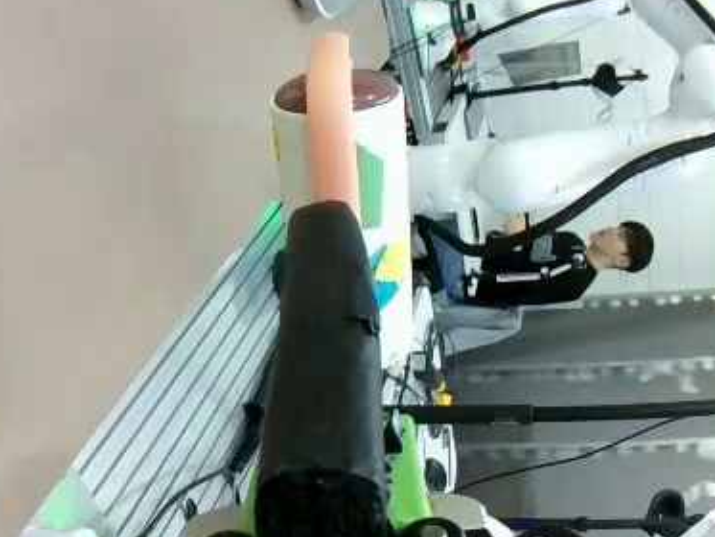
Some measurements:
Does the gap between the lens and the spot at (560, 330) exceed 570cm? Write 1 for yes and 0 for no.
0
how far is the spot at (171, 267) from the spot at (551, 359) in real life
about 411cm
Camera-to-spot at (376, 10) range?
about 114cm
I want to know how far the spot at (708, 514) is from the camera.
about 142cm
Work out how far the spot at (35, 376) is from the camera's viewpoint.
about 37cm
So how far is the spot at (708, 514) from the spot at (35, 376)?
about 156cm
Would you say the spot at (551, 359) or the spot at (123, 463) is farther from the camera?
the spot at (551, 359)
